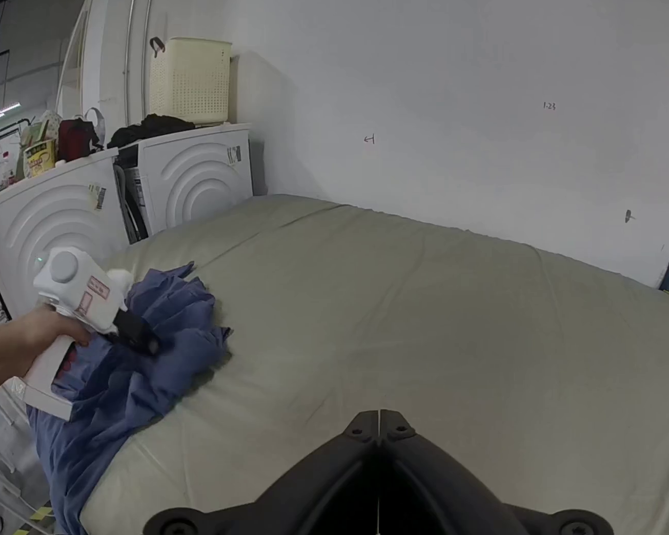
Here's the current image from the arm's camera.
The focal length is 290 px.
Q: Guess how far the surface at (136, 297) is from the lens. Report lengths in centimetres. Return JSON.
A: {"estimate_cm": 52.0}
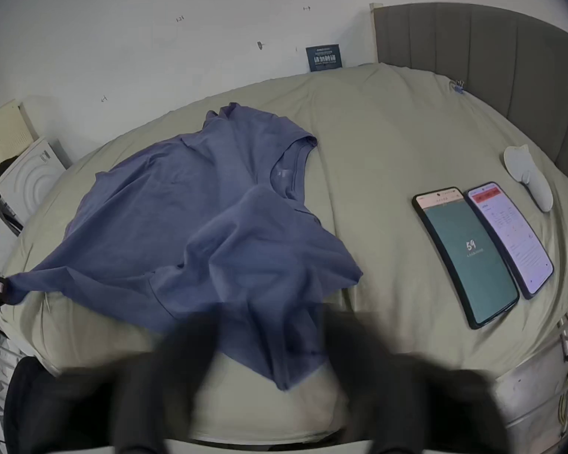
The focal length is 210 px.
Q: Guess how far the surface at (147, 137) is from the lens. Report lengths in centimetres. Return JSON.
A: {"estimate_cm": 62.7}
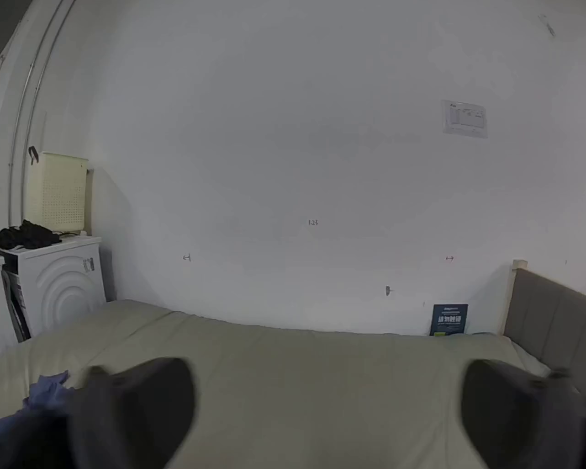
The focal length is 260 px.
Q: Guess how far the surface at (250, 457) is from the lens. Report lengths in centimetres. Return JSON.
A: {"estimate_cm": 41.9}
